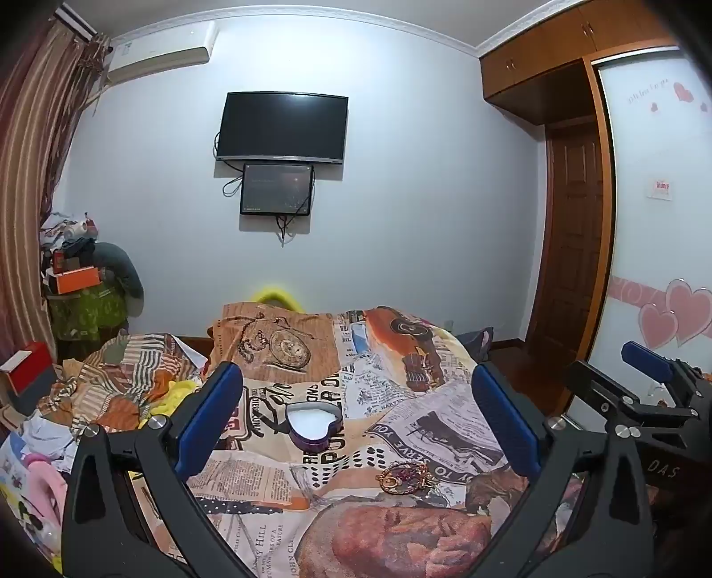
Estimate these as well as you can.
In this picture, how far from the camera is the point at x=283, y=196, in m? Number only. 1.40
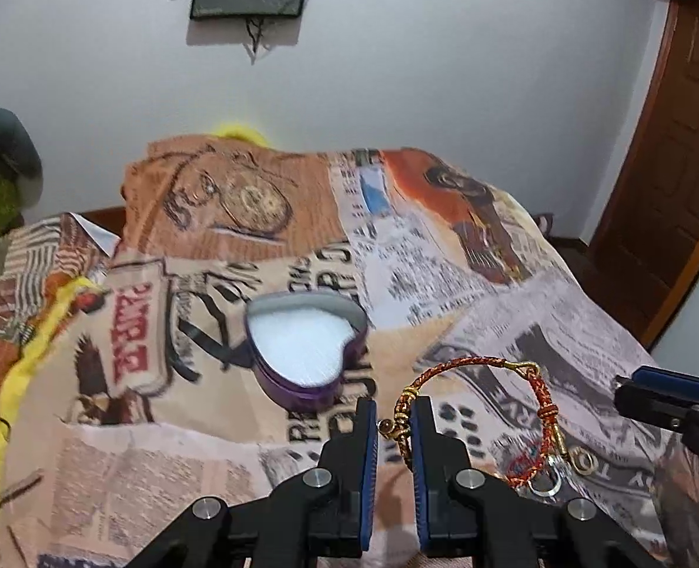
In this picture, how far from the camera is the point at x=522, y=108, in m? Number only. 1.44
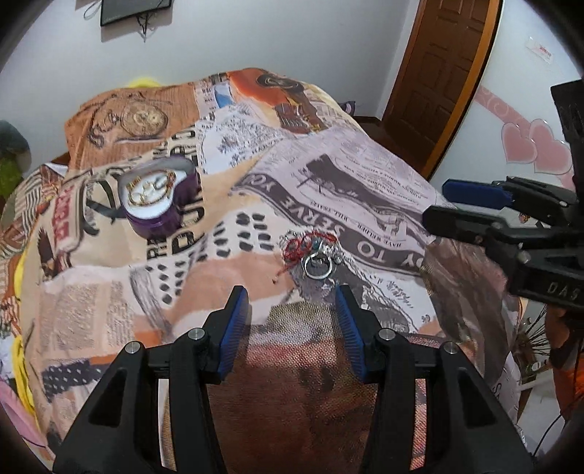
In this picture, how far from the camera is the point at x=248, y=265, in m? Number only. 0.16
